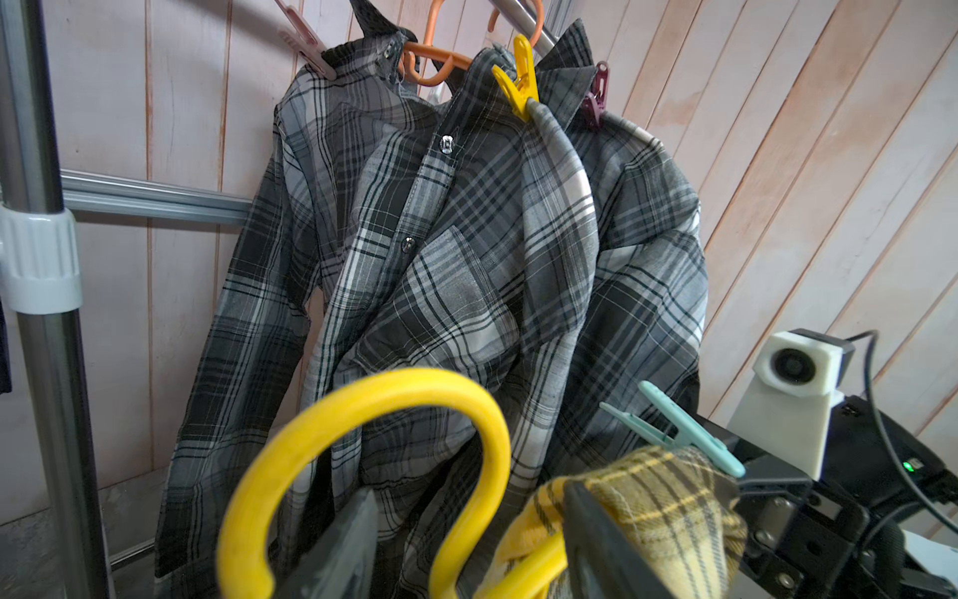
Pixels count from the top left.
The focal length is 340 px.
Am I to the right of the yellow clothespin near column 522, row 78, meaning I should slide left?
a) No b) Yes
a)
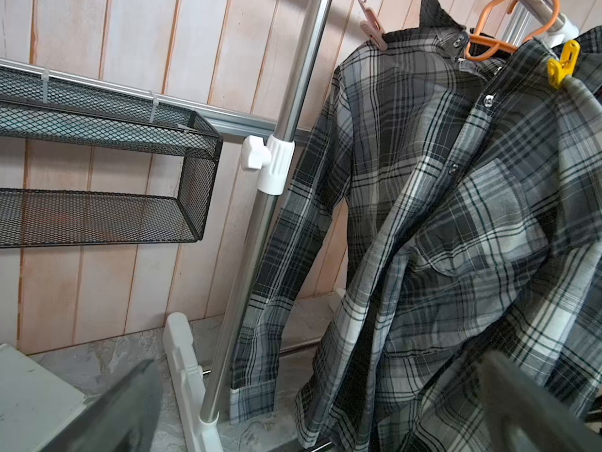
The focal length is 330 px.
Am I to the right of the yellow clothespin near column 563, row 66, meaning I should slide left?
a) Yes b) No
b)
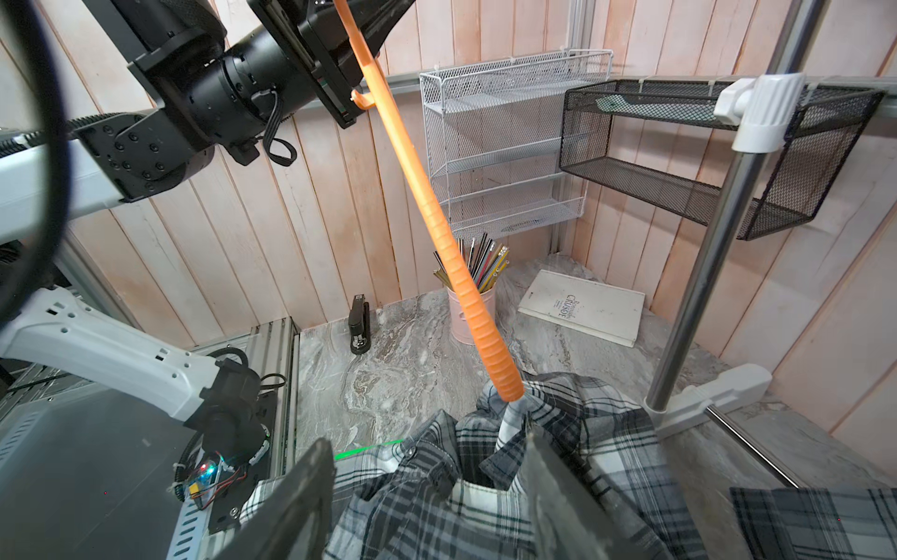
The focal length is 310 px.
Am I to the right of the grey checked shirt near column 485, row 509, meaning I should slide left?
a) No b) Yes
a)
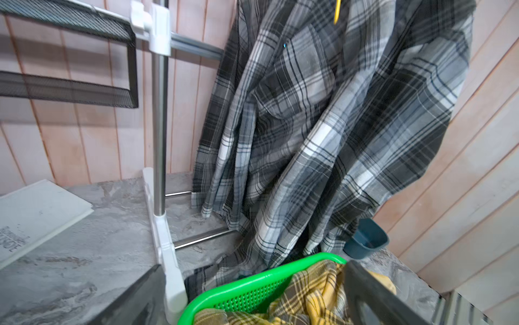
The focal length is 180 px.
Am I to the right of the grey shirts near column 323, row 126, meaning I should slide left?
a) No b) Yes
a)
